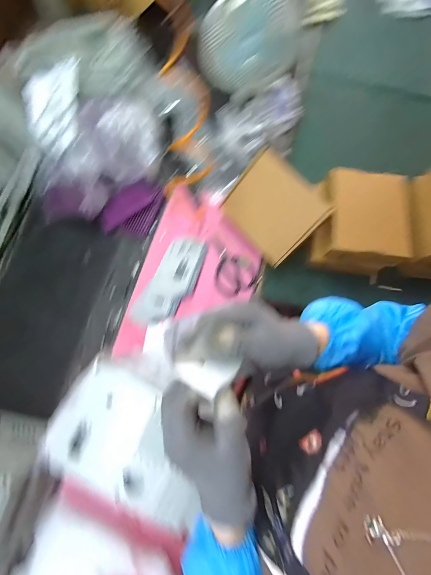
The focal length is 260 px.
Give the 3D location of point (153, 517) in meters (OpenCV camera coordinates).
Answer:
(-0.087, 0.323, 0.369)

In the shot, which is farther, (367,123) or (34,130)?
(367,123)

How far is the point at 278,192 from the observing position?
2.014 feet

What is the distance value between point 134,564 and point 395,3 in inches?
71.51

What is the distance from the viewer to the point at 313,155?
1.277 m

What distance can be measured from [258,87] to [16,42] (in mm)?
618

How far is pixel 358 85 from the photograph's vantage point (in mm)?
944

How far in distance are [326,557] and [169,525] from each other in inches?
10.62

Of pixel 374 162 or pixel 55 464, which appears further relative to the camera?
pixel 374 162

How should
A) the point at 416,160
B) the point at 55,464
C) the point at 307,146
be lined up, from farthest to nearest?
the point at 307,146 → the point at 416,160 → the point at 55,464

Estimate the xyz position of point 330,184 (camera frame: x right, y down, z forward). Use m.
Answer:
(0.291, -0.262, 0.667)

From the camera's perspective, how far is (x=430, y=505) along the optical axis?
15.4cm

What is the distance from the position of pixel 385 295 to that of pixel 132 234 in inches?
27.02

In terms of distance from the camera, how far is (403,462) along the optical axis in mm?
181

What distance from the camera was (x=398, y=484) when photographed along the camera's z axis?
0.173m

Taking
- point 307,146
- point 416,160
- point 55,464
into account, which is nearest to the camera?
point 55,464

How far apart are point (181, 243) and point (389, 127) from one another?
2.904 feet

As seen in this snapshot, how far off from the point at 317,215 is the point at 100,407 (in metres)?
0.572

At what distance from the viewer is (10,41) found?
659 mm

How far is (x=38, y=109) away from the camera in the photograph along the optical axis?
620 millimetres

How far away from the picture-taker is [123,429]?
396 mm

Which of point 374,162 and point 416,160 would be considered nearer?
point 416,160

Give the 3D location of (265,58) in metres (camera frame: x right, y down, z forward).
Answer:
(0.125, -0.571, 0.654)
